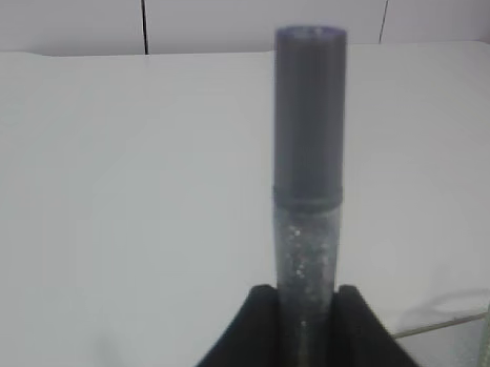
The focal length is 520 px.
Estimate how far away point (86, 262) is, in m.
0.402
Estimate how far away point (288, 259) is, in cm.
10.2
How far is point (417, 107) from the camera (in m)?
0.695
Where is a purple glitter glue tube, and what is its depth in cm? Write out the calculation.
Location: (310, 215)
Edge pixels: (275, 240), (338, 241)
Span in pixels = √((338 − 275)² + (241 − 240)²) = 63 px
Real span ≈ 1.3 cm
Distance = focal length × real span / span in pixels = 520 × 1.3 / 63 = 10.7 cm
